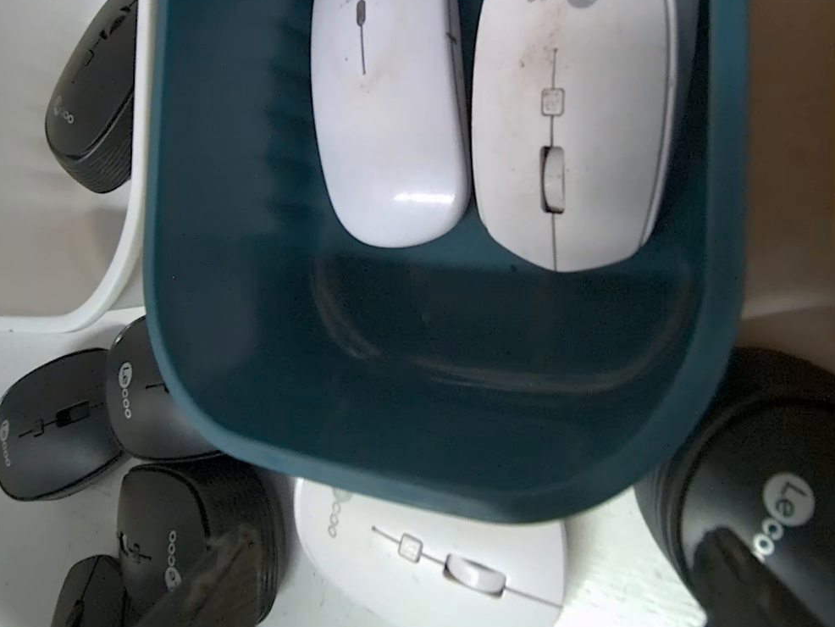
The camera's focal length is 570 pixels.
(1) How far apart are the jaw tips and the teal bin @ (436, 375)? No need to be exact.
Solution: 95 mm
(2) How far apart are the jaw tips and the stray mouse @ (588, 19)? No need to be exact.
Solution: 116 mm
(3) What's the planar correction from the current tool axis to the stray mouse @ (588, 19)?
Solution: right: 26 mm, up: 69 mm
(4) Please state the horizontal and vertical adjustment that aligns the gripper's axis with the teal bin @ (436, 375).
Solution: left: 15 mm, down: 36 mm
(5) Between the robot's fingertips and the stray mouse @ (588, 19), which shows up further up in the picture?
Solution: the stray mouse @ (588, 19)
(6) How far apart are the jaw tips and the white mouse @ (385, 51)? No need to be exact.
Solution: 139 mm
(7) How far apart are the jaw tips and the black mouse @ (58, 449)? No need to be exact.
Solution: 261 mm
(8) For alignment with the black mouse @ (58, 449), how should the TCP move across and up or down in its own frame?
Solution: left: 196 mm, down: 113 mm
